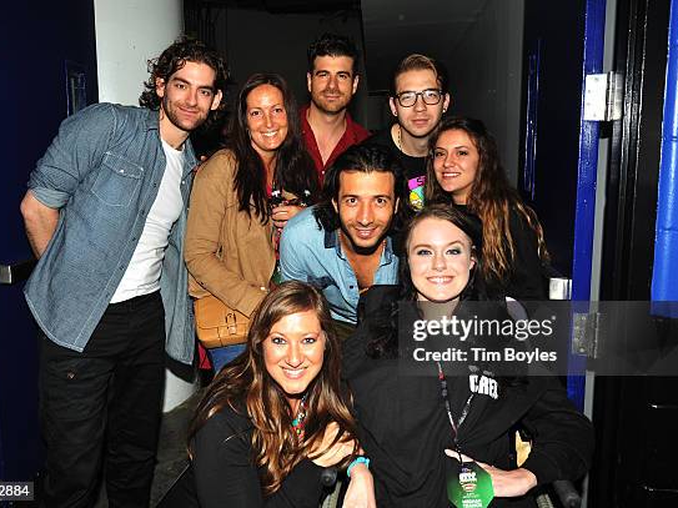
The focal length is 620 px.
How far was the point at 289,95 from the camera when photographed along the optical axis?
8.14ft

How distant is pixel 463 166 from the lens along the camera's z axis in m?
2.31

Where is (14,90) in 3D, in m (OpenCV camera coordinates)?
(-1.26, -0.64, 2.41)

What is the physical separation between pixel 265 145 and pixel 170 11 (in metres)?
1.52

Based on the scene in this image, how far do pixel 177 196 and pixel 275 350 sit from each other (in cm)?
92

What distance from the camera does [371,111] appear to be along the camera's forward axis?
1081 centimetres

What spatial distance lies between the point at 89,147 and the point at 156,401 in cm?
106

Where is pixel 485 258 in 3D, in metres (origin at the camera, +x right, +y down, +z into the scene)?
(0.49, 0.02, 2.12)

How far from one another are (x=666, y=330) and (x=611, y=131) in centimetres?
65

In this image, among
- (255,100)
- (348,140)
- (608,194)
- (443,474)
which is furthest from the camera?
(348,140)

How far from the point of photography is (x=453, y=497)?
1684 mm

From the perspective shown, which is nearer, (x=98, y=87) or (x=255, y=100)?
(x=255, y=100)

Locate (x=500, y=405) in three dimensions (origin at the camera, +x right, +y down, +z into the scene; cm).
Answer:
(45, 43, 176)

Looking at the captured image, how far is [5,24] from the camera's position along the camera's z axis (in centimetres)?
236

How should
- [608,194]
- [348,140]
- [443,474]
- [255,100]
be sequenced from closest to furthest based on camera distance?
[443,474] < [608,194] < [255,100] < [348,140]

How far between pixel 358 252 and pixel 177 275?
80cm

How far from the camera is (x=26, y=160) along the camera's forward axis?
252 centimetres

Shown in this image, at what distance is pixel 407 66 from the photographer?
258 cm

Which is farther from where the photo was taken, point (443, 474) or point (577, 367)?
point (577, 367)

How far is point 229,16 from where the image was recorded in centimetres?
972

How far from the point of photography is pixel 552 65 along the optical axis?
7.74 feet

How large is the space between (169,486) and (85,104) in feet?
6.32

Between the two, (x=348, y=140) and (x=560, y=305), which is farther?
(x=348, y=140)
